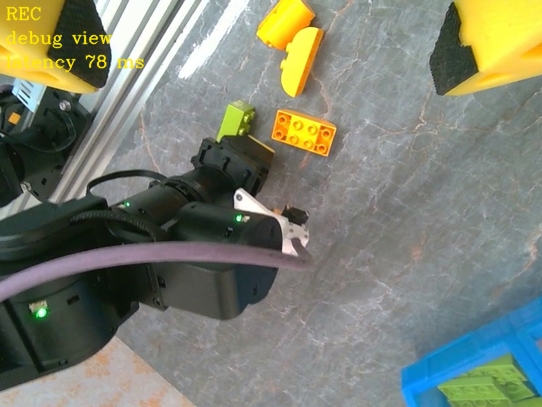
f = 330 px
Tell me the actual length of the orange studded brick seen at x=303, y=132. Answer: 6.4 centimetres
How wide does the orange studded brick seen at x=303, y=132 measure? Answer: 3.4 centimetres
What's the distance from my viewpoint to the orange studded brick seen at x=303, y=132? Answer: 34.8 centimetres
